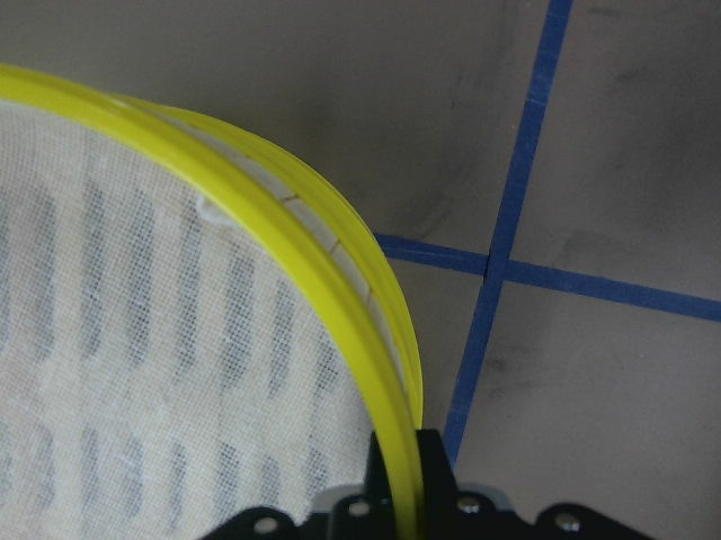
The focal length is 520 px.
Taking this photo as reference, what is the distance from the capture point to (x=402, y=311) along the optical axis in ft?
0.618

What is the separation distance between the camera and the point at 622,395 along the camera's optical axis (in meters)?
0.259

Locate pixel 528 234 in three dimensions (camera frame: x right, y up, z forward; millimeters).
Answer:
(76, 15, 244)

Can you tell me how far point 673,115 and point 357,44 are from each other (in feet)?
0.479

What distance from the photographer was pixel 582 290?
0.249 metres

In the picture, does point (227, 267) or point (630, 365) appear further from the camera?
point (630, 365)

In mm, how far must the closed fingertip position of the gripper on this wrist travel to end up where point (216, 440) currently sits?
58

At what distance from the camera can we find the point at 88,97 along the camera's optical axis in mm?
114

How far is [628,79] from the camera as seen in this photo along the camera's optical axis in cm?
23.2

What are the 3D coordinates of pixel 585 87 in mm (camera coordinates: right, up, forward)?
(98, 80, 233)

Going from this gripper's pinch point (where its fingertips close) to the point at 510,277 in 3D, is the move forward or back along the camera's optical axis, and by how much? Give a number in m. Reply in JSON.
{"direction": "forward", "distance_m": 0.088}

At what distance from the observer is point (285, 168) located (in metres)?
0.147

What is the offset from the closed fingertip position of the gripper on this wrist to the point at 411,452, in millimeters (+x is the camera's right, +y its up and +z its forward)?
(0, 16, -36)

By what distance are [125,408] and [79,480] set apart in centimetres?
3.2

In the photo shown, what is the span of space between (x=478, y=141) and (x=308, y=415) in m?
0.145

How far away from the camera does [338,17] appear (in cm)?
22.6

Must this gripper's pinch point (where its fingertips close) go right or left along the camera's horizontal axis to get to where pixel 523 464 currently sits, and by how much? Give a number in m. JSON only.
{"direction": "right", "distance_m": 0.069}

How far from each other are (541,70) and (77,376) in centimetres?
21.7

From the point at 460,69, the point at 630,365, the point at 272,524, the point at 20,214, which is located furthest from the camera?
the point at 630,365

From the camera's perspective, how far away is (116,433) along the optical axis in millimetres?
161

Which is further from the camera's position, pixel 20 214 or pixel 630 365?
pixel 630 365

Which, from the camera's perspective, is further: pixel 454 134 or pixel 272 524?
pixel 454 134

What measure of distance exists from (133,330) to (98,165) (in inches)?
1.89

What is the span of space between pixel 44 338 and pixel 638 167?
246 mm

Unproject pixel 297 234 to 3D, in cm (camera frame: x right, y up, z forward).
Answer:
(-1.5, 0.7, 11.6)

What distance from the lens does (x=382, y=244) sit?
0.243m

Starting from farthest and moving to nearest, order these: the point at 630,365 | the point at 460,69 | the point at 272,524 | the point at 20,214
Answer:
the point at 630,365 > the point at 460,69 > the point at 20,214 > the point at 272,524
